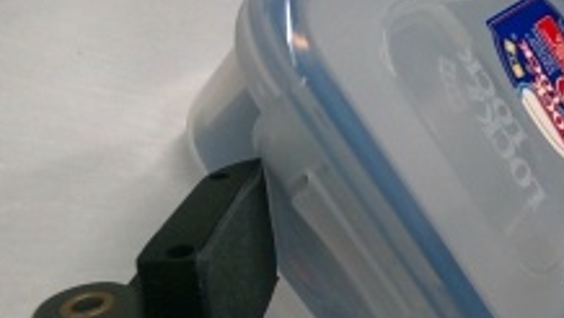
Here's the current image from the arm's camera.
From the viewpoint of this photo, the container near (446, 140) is 3.7 inches away.
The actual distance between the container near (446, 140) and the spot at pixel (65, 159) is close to 2.9 inches.
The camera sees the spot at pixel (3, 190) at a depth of 4.4 inches.
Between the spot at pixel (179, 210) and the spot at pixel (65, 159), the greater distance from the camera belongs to the spot at pixel (65, 159).
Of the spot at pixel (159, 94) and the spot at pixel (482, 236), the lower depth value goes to the spot at pixel (482, 236).
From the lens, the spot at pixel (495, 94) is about 4.2 inches away.
